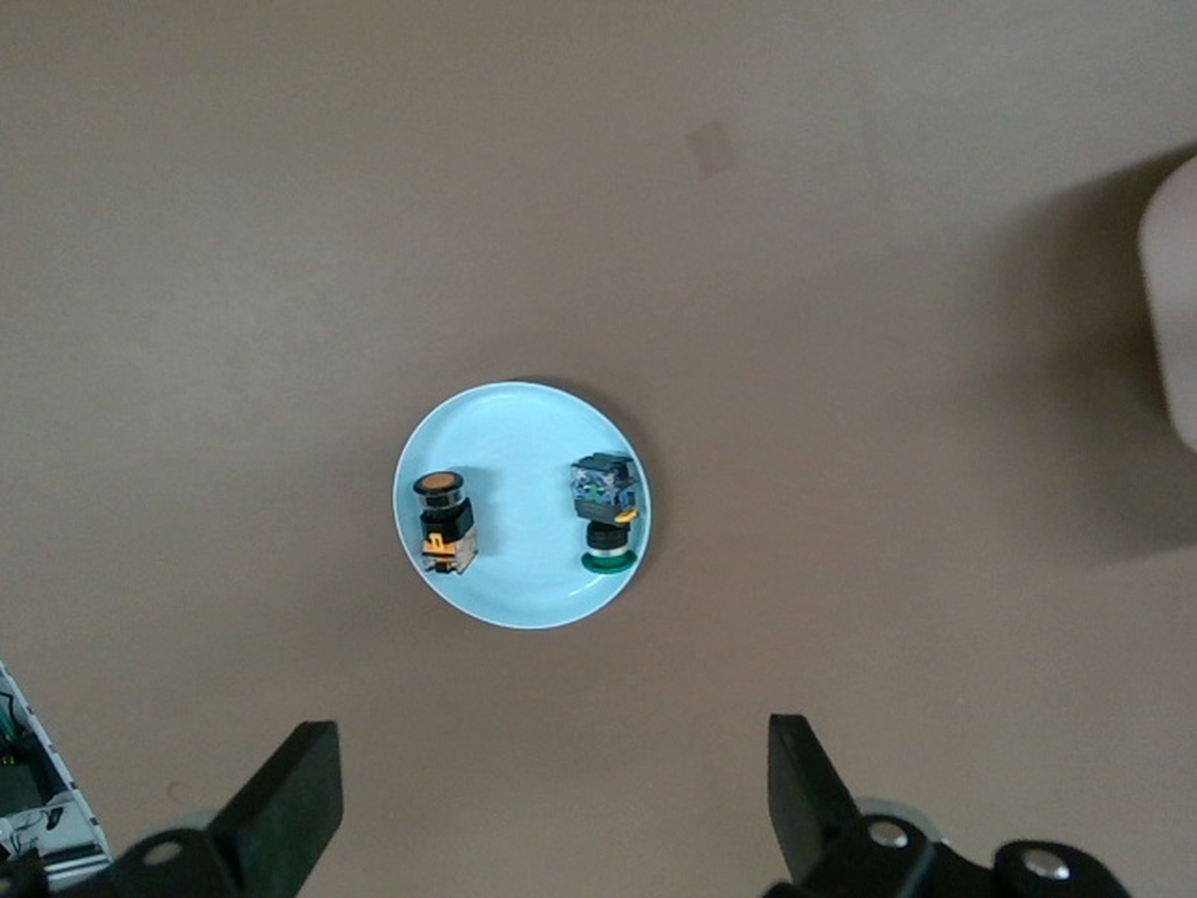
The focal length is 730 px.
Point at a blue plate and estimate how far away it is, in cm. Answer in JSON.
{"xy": [513, 438], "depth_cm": 52.0}
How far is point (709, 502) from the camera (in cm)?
52.1
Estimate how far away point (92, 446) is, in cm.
56.0
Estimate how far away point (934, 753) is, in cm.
55.6
